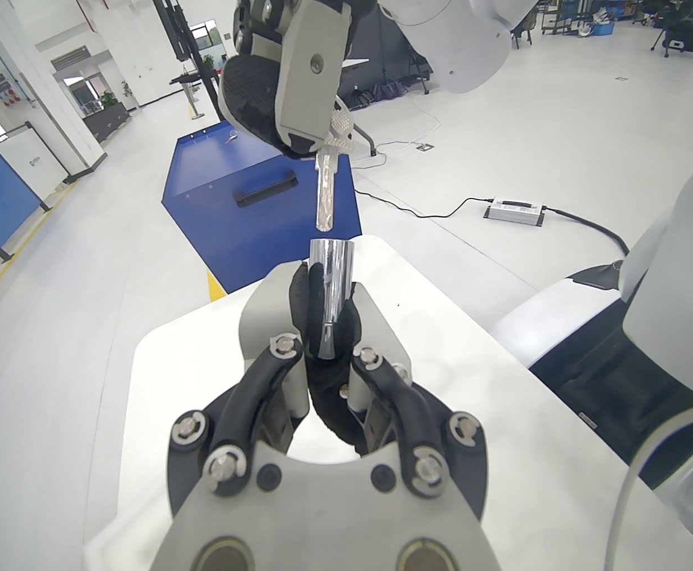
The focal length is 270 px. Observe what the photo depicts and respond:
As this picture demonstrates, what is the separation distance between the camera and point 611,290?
703 mm

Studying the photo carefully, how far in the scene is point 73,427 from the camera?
1.076 metres

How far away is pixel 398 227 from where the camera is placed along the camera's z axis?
1.701 metres

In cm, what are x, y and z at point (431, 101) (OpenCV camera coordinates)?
(103.3, -222.0, 323.3)

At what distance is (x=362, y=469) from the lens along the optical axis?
0.205ft

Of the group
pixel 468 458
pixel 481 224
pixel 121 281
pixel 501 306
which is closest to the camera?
pixel 468 458

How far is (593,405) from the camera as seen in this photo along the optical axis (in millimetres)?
603

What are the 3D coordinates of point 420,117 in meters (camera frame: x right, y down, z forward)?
(0.810, -1.833, 2.927)

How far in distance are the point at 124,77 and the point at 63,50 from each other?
1.139 meters

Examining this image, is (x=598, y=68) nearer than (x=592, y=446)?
No

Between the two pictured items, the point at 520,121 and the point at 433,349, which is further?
the point at 520,121

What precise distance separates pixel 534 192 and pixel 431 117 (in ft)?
5.569

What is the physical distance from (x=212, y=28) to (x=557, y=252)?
257.86 inches

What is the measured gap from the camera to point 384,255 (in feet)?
1.950

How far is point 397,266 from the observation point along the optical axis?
1.854 feet

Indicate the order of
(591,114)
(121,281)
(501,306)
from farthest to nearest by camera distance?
(591,114), (121,281), (501,306)

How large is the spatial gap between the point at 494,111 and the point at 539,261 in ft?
7.241

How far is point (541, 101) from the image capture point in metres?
2.654

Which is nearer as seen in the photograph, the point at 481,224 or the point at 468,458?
the point at 468,458

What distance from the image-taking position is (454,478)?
0.063m

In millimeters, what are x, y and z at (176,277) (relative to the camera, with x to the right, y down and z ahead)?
(-1154, -52, 1729)

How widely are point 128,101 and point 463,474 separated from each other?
8.293 meters

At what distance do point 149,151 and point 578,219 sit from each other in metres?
5.859
